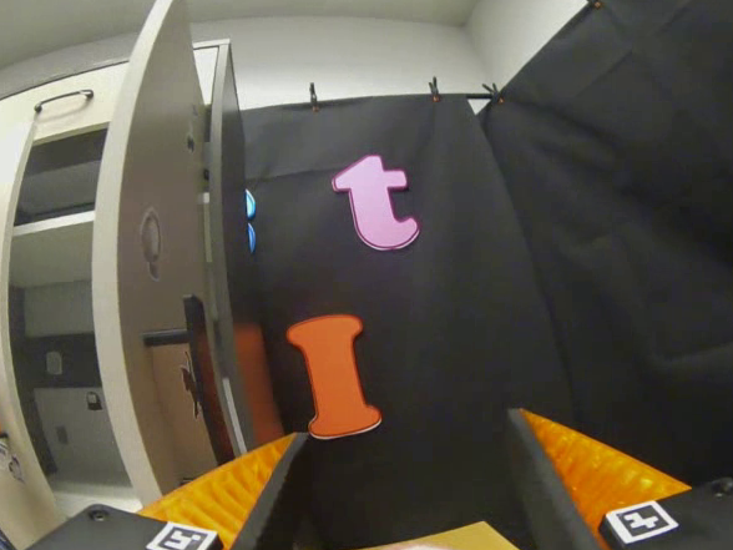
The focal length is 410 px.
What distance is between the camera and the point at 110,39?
0.983 metres

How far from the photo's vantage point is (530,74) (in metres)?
0.576

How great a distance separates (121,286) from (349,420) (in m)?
0.467

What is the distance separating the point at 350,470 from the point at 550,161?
0.609 m

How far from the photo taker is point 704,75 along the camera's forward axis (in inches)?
10.94

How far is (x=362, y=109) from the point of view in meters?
0.682

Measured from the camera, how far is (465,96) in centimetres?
69.9

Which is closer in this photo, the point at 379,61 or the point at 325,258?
the point at 325,258

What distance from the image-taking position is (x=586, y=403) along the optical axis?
517mm

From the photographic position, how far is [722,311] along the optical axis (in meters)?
0.331

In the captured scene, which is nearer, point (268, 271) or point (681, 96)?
point (681, 96)

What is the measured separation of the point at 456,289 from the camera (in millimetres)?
584

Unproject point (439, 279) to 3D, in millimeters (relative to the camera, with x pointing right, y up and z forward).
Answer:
(108, -9, 587)

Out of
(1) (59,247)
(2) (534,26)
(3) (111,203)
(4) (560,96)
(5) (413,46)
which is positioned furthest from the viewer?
(5) (413,46)

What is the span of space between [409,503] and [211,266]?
47.1cm

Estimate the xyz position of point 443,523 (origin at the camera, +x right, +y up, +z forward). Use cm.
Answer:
(10.4, -41.8, 47.6)

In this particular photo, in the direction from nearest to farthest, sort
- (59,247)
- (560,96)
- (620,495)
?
1. (620,495)
2. (59,247)
3. (560,96)

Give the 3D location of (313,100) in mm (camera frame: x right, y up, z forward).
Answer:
(-105, 370, 681)

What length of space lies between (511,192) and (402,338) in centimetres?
33.9

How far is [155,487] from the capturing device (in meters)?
0.094

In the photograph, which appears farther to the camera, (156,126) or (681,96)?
(681,96)

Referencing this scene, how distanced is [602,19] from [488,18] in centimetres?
88.3

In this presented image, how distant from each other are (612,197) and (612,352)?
0.826 ft
